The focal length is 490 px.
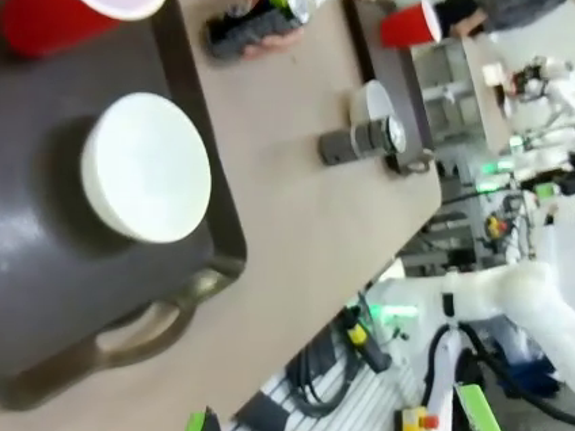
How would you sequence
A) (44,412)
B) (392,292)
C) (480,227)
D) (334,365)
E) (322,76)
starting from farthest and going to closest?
1. (480,227)
2. (392,292)
3. (334,365)
4. (322,76)
5. (44,412)

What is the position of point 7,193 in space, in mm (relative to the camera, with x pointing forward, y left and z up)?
(301, 193, 16)

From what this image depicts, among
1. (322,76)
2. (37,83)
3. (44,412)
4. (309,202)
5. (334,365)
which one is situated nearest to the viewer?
(44,412)

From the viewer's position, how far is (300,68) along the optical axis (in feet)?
2.242

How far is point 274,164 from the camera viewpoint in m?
0.592

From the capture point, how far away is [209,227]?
47.1 centimetres

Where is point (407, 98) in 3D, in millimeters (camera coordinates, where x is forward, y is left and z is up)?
(1081, -272, 270)

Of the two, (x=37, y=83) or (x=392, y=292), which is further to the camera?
(x=392, y=292)

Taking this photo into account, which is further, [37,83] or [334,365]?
[334,365]

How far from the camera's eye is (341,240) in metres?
0.703

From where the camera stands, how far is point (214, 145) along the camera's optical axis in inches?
18.02

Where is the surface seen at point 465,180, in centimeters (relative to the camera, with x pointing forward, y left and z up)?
(268.7, -101.9, 20.2)

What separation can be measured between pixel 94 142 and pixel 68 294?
112 millimetres

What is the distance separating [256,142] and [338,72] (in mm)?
300

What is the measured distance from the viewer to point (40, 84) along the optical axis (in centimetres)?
33.2

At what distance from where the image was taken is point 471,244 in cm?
295.5

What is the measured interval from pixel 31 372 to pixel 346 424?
0.755 metres

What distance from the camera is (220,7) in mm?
541

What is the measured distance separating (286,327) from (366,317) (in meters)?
0.514

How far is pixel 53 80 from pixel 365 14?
75.5 cm

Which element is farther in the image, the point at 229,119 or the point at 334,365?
the point at 334,365

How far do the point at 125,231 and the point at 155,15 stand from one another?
234 millimetres

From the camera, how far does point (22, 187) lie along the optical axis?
31.2cm
